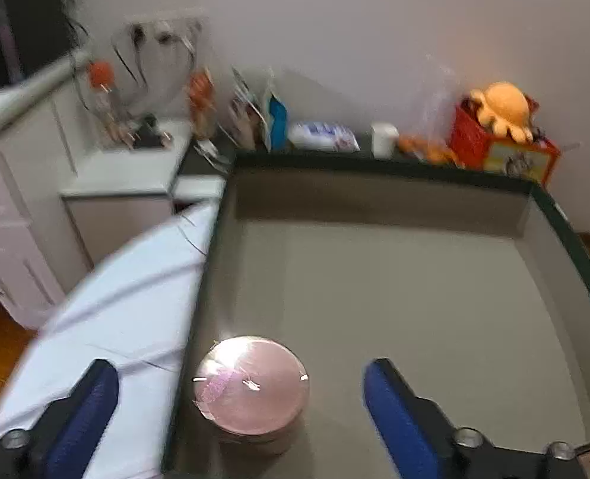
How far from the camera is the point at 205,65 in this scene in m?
0.966

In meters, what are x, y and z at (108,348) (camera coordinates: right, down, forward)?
(-0.115, 0.067, 0.199)

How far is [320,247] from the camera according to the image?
0.278 meters

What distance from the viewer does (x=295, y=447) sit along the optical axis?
16.6 cm

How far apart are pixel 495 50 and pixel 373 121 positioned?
1.627 ft

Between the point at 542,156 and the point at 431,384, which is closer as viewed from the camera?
the point at 431,384

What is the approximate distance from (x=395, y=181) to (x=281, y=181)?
0.302 feet

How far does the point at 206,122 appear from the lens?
0.995 meters

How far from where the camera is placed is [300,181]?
0.937ft

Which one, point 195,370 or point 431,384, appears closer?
point 195,370

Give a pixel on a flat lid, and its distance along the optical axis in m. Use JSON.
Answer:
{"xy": [251, 394], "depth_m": 0.136}

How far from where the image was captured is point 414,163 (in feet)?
0.928

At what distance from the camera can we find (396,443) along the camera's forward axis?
0.083m

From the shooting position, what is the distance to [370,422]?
0.178m

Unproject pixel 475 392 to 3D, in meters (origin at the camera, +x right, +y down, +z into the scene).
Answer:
(0.115, 0.091, 0.193)

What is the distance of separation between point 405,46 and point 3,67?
3.516 ft

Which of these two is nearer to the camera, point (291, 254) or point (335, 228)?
point (291, 254)

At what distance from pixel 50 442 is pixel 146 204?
2.740ft
